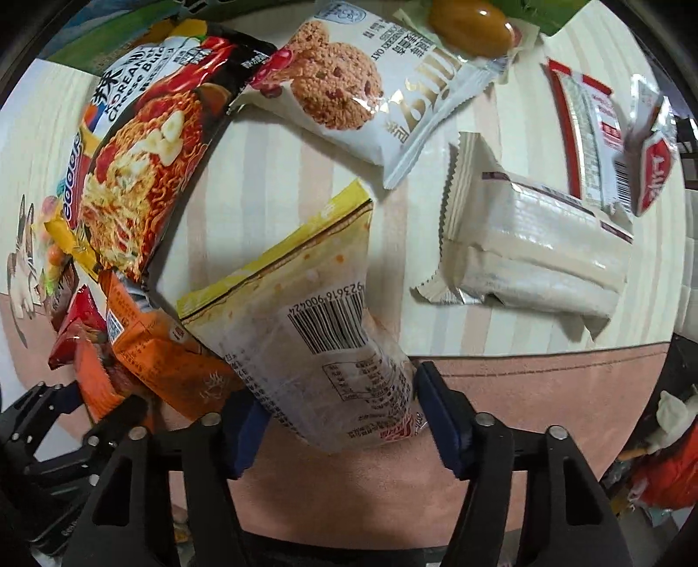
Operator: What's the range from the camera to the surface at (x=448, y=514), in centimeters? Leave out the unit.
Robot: 12.9
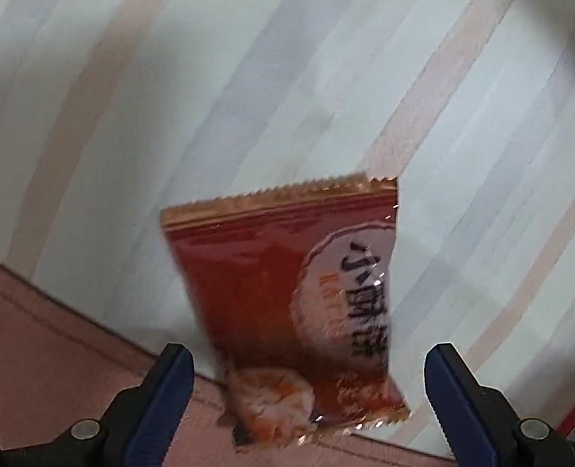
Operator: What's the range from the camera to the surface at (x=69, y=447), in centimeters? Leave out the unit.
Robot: 6.3
